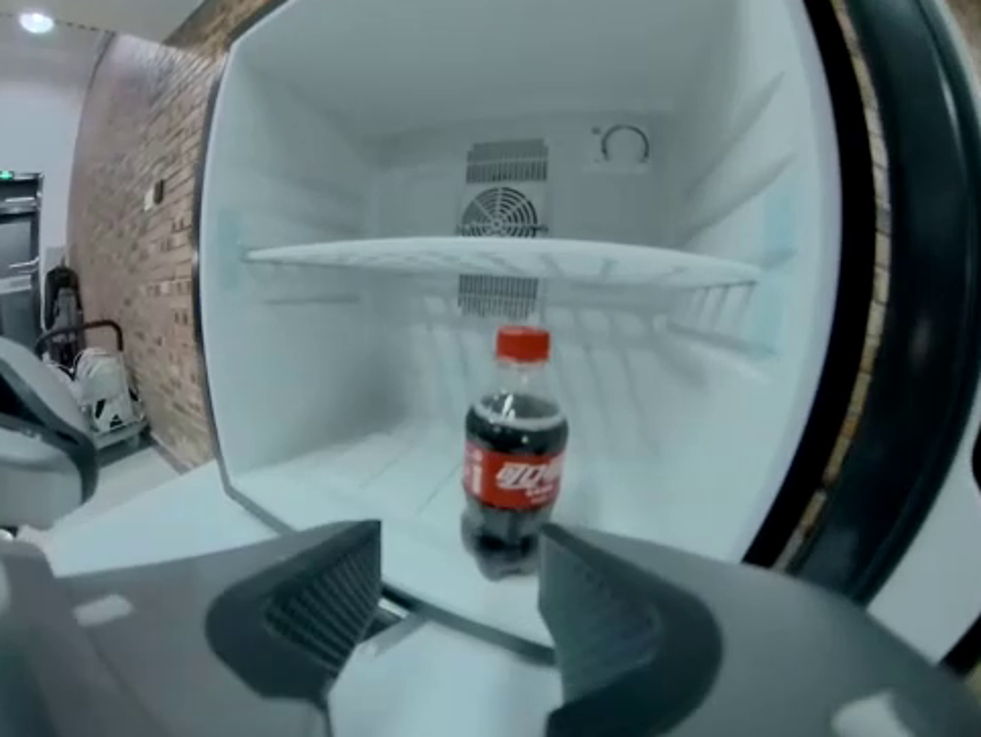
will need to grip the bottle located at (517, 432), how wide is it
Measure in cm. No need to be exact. 5cm
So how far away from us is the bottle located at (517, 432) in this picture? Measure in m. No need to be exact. 0.15m
